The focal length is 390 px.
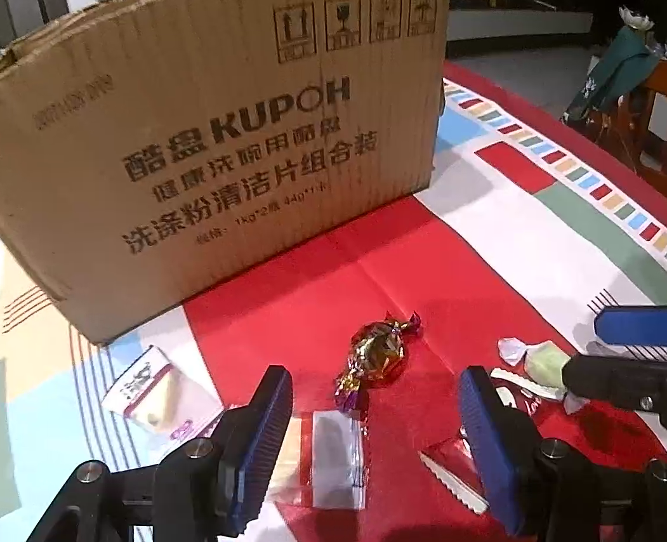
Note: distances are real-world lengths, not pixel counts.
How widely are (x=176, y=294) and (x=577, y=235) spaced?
245 millimetres

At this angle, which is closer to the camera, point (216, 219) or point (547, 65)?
point (216, 219)

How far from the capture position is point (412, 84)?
0.180 m

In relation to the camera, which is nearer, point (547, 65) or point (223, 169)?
point (223, 169)

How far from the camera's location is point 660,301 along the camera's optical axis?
6.93 inches

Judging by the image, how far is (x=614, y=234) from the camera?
0.699ft

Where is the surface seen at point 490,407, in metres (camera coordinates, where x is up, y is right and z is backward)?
(-0.036, 0.040, -0.091)

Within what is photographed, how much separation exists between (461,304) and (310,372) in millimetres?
84

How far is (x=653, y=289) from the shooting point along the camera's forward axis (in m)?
0.182

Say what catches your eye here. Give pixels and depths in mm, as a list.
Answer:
- gold foil candy (377, 348): 162 mm

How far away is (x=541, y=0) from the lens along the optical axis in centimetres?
219.0

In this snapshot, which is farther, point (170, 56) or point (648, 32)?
point (648, 32)

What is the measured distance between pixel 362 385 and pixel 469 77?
0.346 meters

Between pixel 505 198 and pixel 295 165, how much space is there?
146 mm

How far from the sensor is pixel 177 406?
6.33 inches

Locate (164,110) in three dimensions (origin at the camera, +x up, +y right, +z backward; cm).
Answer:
(6.0, -6.5, -12.9)

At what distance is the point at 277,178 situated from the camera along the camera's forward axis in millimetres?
182

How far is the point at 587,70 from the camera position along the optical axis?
7.134 feet
